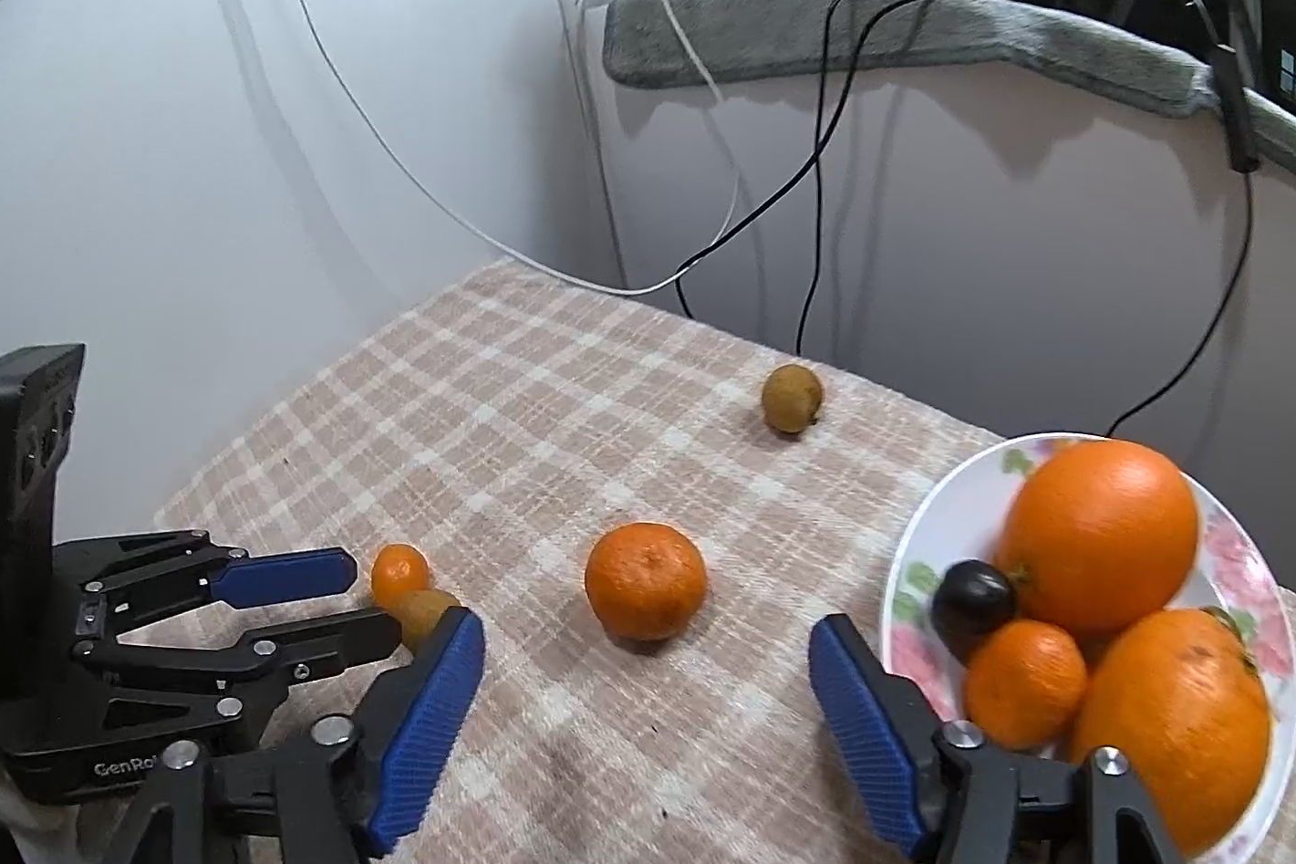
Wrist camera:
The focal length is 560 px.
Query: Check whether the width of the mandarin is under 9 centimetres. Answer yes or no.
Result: Yes.
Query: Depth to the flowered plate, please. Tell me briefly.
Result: Looks like 14.9 centimetres.
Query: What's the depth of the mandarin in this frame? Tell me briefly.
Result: I'd say 16.8 centimetres.
